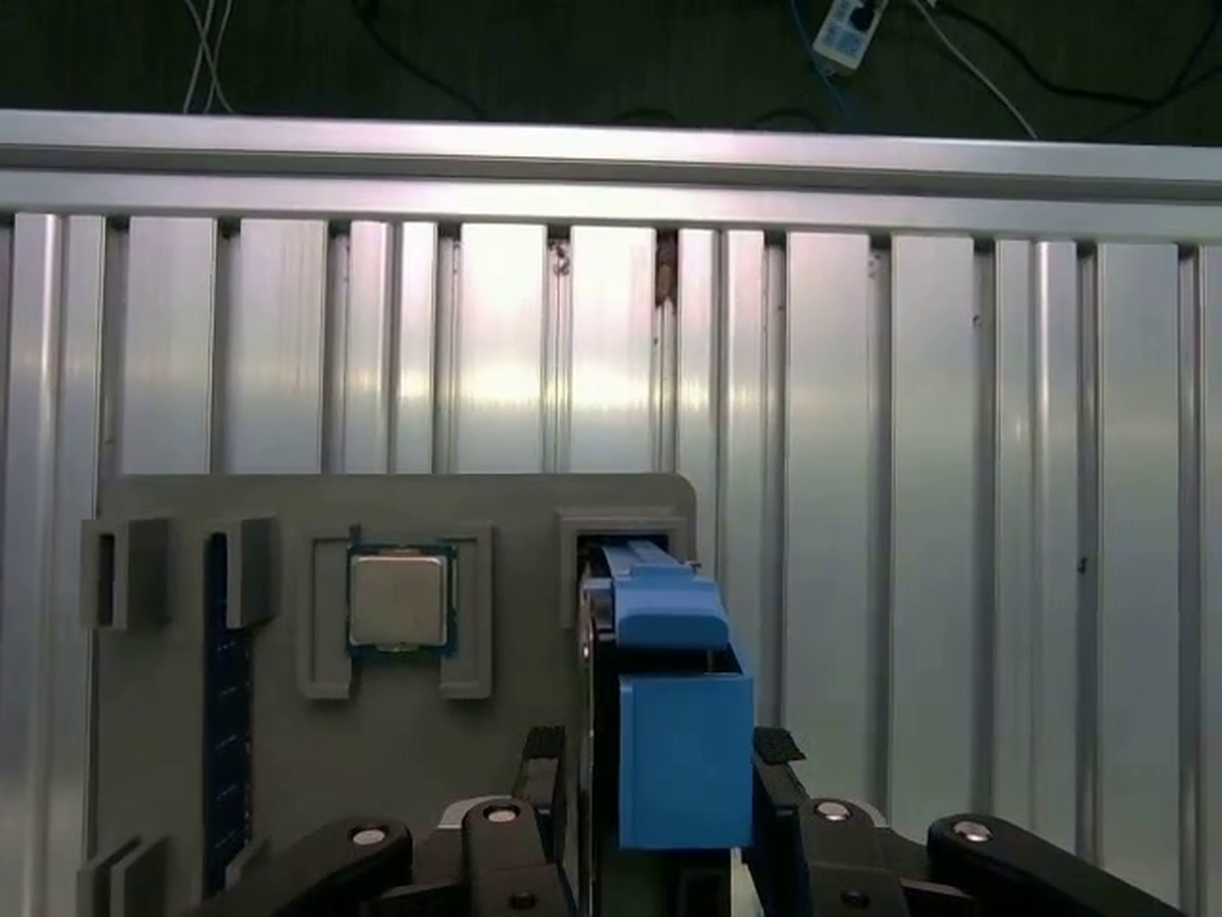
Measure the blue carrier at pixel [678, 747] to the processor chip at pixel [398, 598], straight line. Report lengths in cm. That's roughly 15.9cm.
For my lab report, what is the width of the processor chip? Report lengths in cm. It's about 3.2cm across.
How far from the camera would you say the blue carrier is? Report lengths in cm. Looks like 11.5cm.
